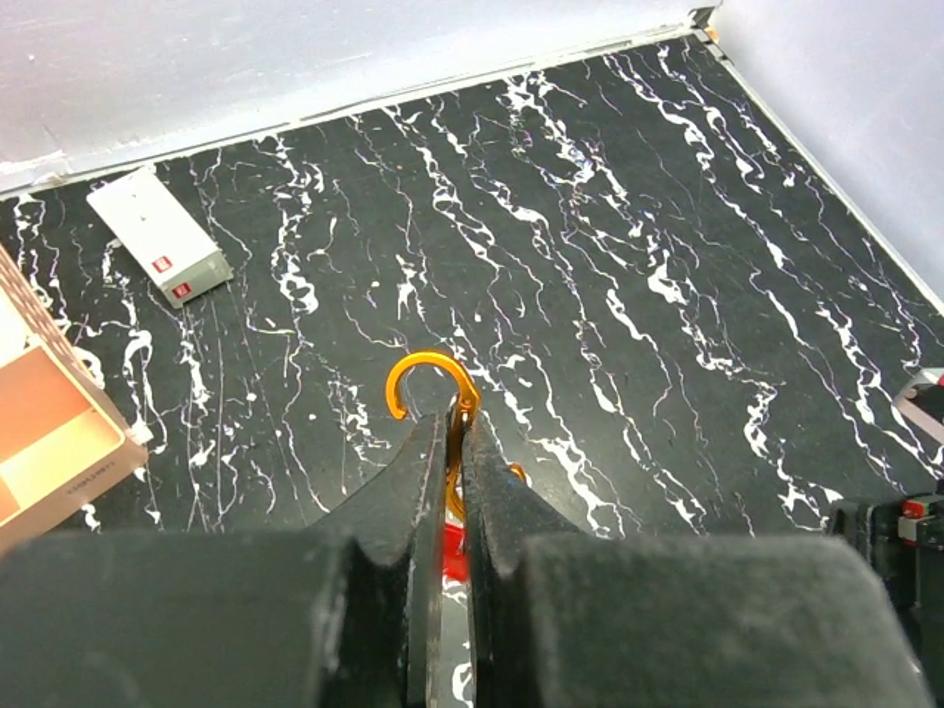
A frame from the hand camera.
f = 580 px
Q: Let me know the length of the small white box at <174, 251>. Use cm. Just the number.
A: 11.7
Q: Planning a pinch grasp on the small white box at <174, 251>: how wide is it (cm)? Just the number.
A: 5.3
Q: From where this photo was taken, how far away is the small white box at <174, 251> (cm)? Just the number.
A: 44.2
